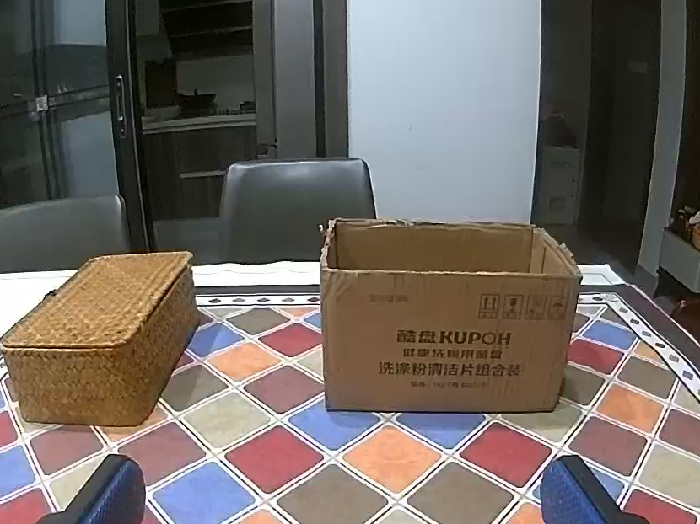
[INFO] width of the cardboard box at (434, 316) in scene: 0.228m.
[INFO] distance between the cardboard box at (434, 316) and the wicker basket at (93, 354): 0.315m.
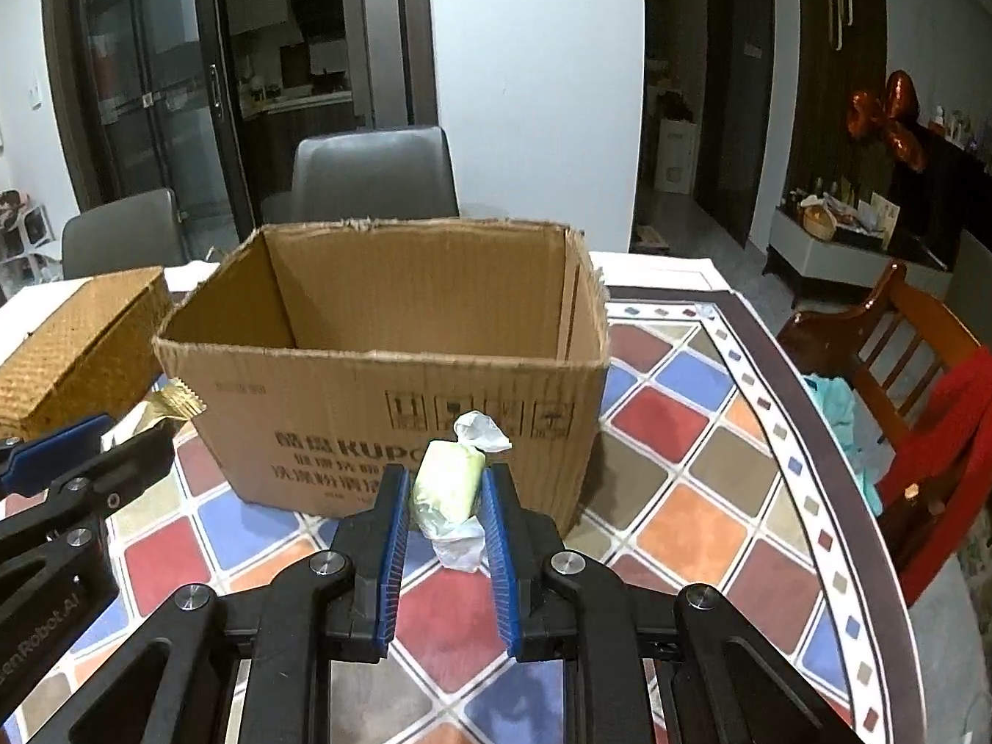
[INFO] width of the pale green snack in scene: 0.017m.
[INFO] distance between the pale green snack at (444, 484) and the brown cardboard box at (391, 298): 0.237m.
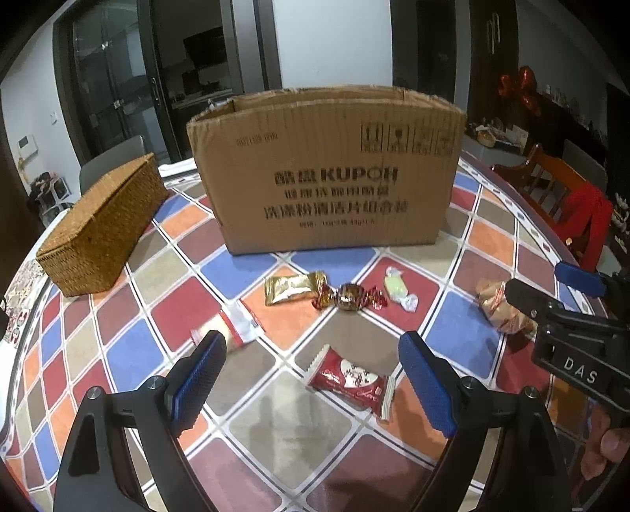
[INFO] width of the gold packet at (280, 288) in scene: 0.023m.
[INFO] distance between the cardboard box at (335, 166) and the gold packet at (280, 288): 0.116m.
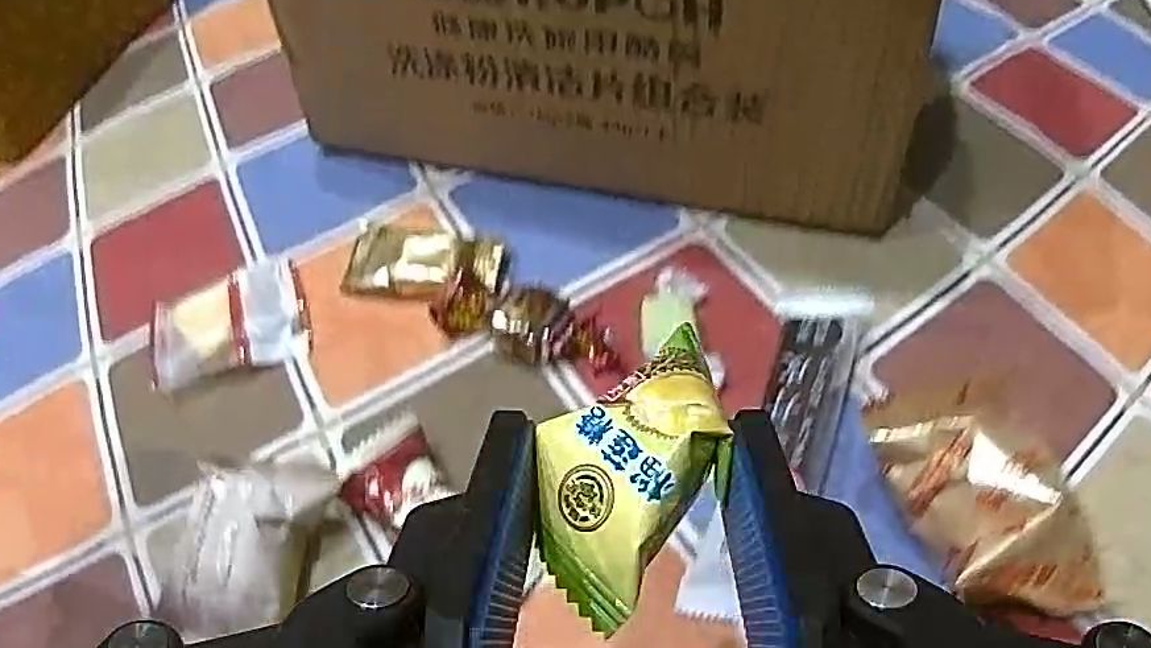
[INFO] width of the yellow-green snack packet in scene: 0.024m.
